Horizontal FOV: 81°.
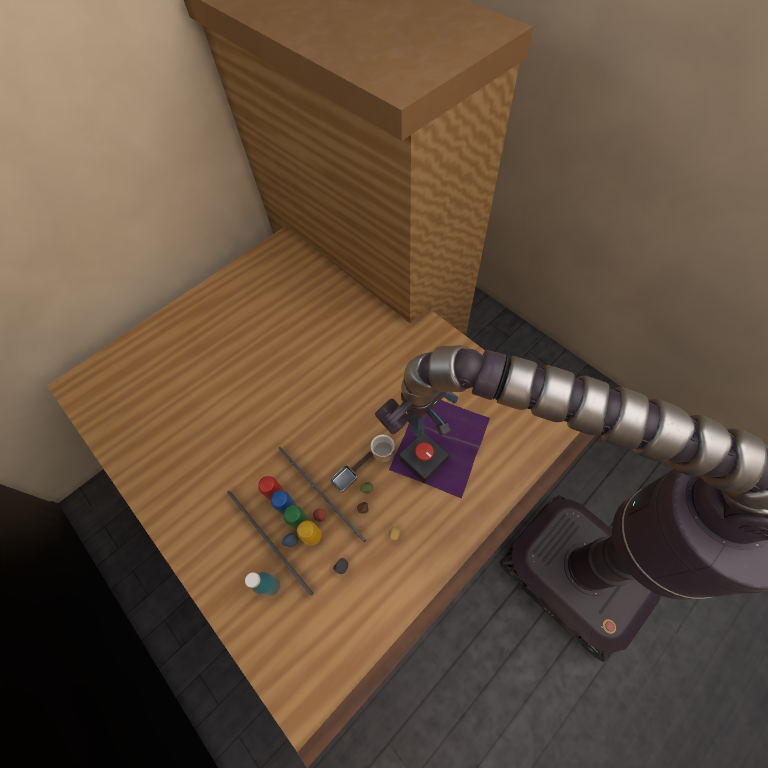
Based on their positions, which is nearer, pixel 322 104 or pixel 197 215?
pixel 322 104

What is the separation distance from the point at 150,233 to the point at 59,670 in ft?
4.84

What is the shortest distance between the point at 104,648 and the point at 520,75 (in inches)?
102.93

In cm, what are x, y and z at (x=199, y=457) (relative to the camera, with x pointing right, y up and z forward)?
(-59.9, -23.9, 146.5)

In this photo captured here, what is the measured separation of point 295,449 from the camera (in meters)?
1.46

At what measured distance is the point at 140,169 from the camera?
153.4cm

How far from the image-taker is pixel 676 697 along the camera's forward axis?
1752mm

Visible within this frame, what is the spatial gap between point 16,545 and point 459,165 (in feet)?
6.55

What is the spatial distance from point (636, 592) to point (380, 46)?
201.7 cm

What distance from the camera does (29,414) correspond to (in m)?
1.82

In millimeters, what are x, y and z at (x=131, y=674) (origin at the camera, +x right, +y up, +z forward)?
(-924, -1063, 1652)

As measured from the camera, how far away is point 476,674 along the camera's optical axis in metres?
1.82

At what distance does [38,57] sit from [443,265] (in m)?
1.26

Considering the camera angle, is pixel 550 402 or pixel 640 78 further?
pixel 640 78

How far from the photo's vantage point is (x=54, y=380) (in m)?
1.80

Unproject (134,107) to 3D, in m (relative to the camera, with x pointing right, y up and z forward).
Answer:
(-0.778, 0.862, 1.408)

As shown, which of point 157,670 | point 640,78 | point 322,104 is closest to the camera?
point 322,104

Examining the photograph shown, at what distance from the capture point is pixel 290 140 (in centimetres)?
145.6

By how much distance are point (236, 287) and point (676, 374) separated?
1.98 m

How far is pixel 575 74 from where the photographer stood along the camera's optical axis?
5.119 ft

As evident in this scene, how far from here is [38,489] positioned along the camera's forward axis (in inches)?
82.48

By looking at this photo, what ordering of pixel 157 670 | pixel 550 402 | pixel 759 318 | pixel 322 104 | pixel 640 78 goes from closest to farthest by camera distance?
1. pixel 550 402
2. pixel 322 104
3. pixel 640 78
4. pixel 759 318
5. pixel 157 670

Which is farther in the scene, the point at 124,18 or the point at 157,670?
the point at 157,670
